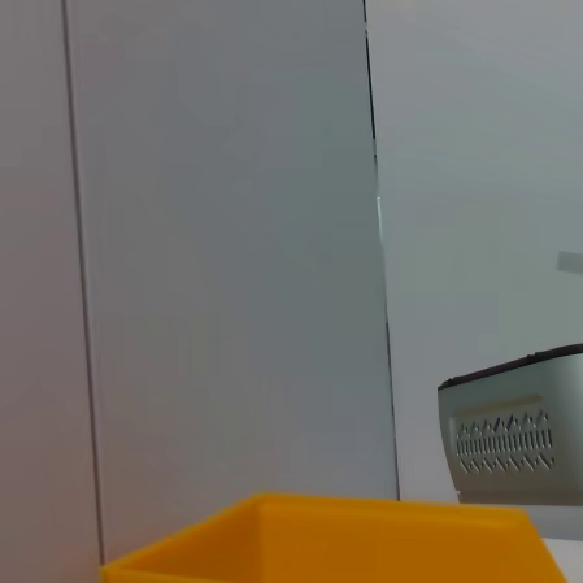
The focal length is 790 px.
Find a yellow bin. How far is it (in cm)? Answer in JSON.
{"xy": [275, 538], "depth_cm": 51.4}
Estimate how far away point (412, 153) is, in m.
0.865
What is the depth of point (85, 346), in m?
0.480
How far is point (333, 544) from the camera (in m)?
0.498
